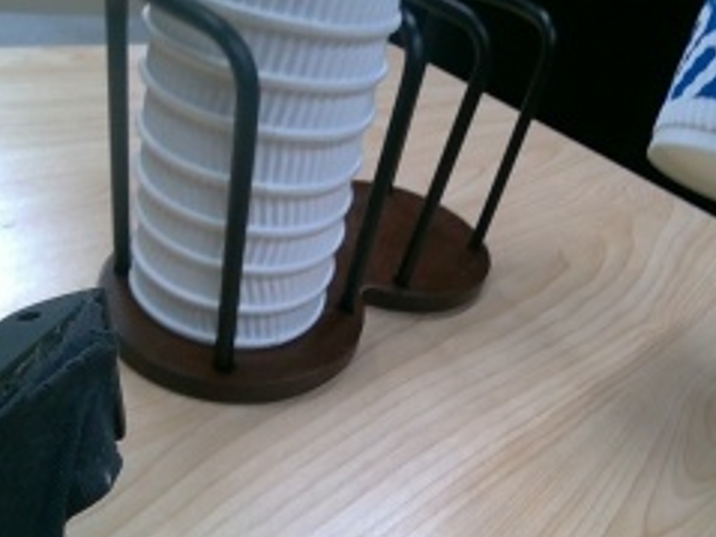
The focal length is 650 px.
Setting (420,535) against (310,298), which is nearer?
(420,535)

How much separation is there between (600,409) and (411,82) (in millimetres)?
162

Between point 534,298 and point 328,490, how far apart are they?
0.18m

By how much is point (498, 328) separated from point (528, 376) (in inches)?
1.30

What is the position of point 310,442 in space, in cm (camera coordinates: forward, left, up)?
(22.6, 1.7, -6.1)

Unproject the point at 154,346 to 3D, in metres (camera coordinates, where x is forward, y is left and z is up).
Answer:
(0.231, 0.072, -0.028)

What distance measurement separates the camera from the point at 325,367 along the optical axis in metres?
0.25

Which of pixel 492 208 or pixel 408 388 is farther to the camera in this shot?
pixel 492 208

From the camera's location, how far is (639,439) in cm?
26.8

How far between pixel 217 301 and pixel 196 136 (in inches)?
2.30

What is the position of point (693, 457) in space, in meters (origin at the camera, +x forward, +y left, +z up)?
(0.267, -0.142, -0.080)

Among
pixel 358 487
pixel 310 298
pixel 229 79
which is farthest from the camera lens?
pixel 310 298

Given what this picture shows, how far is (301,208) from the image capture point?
0.704 ft

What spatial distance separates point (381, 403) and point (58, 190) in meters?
0.19

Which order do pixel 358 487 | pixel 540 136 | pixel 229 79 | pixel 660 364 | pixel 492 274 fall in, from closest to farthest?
pixel 229 79, pixel 358 487, pixel 660 364, pixel 492 274, pixel 540 136

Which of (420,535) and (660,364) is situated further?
(660,364)

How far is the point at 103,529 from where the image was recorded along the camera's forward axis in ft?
0.60

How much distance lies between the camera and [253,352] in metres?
0.24

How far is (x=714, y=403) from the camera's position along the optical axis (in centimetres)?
30.3

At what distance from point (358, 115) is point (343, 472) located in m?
0.12

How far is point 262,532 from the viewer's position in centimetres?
19.2

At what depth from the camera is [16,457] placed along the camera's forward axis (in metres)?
0.07

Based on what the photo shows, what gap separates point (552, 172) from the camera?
1.665 feet
